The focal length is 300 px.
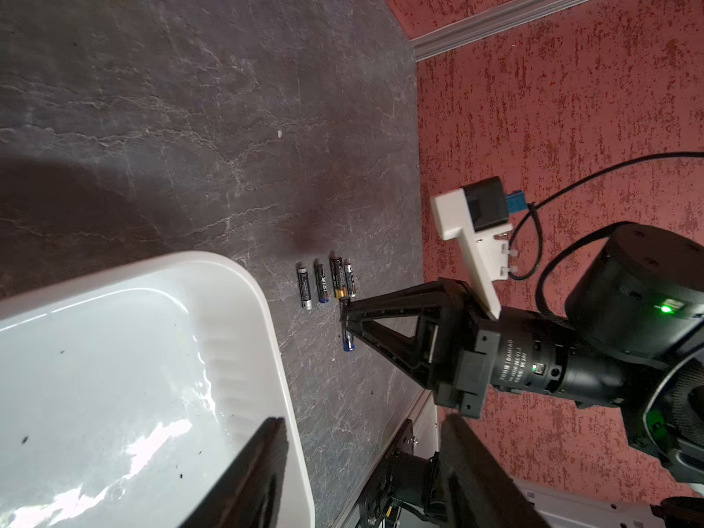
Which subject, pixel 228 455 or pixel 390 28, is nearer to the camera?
pixel 228 455

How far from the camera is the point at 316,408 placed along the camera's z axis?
34.2 cm

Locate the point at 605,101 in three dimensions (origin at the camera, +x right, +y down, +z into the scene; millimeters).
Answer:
(482, -290, 543)

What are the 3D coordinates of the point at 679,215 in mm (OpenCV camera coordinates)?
(588, -82, 508)

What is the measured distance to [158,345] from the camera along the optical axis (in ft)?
0.641

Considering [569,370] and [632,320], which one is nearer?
[632,320]

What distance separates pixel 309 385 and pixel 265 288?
0.121 metres

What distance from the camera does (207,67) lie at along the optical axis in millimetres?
230

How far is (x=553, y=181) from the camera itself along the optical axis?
599 millimetres

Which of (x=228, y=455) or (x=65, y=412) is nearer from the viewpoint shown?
(x=65, y=412)

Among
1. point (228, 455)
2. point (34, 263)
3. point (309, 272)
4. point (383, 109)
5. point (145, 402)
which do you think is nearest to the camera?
point (34, 263)

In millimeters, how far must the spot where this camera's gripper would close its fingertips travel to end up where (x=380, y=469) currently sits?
446

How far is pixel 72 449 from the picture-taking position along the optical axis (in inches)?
6.28

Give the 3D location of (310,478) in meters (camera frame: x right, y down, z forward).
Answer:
(-0.045, 0.221, 0.330)

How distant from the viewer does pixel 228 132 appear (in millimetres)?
245

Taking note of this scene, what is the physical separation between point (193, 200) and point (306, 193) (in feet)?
0.432

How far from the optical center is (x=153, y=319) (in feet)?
0.631

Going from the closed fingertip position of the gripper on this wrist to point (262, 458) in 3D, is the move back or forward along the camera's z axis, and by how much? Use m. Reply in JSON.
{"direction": "back", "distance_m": 0.019}

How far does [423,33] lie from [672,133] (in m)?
0.514

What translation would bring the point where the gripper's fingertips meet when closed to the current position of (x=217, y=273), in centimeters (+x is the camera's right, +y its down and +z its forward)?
(-8.0, -4.5, 7.6)

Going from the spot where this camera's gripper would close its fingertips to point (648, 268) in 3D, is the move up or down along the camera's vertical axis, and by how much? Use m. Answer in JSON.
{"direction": "up", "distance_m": 0.048}

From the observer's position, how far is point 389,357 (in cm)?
22.9

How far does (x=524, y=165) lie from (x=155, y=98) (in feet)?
2.179

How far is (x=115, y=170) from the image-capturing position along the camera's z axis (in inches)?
7.04

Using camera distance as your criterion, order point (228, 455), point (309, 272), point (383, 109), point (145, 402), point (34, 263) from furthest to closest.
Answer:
point (383, 109) > point (309, 272) > point (228, 455) > point (145, 402) > point (34, 263)

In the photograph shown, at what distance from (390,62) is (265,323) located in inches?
20.62

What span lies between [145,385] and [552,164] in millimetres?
728
